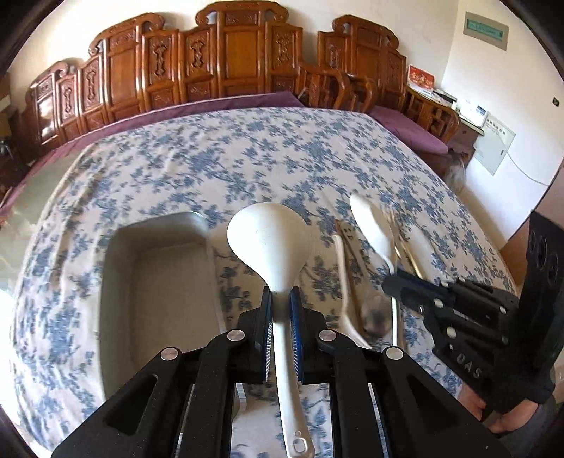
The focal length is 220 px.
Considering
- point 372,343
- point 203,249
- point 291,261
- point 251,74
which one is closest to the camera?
point 291,261

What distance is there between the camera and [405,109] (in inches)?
46.18

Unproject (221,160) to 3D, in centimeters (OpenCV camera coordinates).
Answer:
(-11.3, -15.0, 37.8)

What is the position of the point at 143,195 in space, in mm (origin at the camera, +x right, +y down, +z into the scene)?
(-232, -74, 307)

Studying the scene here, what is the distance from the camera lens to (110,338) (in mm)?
140

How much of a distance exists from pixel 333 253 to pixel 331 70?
825mm

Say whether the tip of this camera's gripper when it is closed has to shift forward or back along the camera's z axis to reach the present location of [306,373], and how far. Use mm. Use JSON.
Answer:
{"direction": "back", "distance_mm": 65}

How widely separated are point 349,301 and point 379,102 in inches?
60.14

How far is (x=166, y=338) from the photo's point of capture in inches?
7.12

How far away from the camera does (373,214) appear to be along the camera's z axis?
0.15 meters

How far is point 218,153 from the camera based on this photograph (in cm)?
39.1

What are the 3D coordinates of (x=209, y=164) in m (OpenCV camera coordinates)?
(-0.133, -0.139, 0.367)

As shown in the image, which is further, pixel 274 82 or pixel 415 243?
pixel 274 82

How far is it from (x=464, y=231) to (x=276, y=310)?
431mm

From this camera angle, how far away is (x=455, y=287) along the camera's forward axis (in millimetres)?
129

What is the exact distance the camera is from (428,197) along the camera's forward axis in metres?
0.37

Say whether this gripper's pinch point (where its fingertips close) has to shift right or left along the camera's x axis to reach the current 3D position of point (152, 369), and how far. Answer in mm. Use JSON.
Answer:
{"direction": "left", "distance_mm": 45}

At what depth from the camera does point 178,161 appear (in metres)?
0.37

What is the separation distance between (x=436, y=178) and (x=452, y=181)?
4.348 feet

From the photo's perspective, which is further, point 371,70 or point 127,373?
point 371,70

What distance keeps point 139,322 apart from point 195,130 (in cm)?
46.2

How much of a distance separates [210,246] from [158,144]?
357 millimetres

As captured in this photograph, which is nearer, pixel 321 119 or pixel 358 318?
pixel 358 318

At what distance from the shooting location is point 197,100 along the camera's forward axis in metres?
0.98

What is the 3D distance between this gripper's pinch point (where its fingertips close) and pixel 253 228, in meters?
0.04

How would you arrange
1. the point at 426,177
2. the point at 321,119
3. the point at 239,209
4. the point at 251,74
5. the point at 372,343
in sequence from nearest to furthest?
the point at 372,343 < the point at 239,209 < the point at 426,177 < the point at 321,119 < the point at 251,74

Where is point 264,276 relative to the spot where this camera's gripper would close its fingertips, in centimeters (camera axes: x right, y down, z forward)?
(-0.9, -1.4, -0.9)
